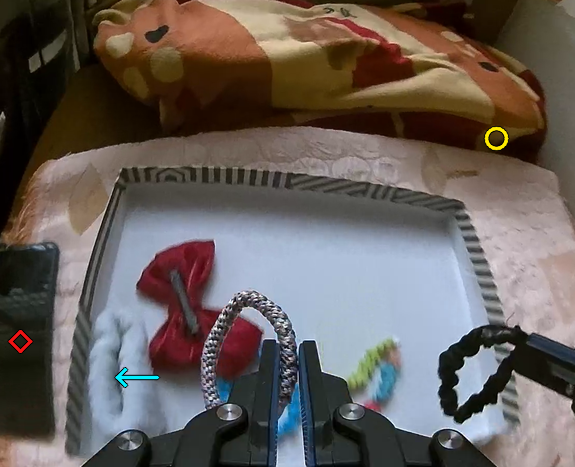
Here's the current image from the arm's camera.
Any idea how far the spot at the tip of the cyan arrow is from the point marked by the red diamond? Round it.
11 centimetres
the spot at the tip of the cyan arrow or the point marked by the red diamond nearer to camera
the spot at the tip of the cyan arrow
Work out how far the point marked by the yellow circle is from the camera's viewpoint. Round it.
39 centimetres
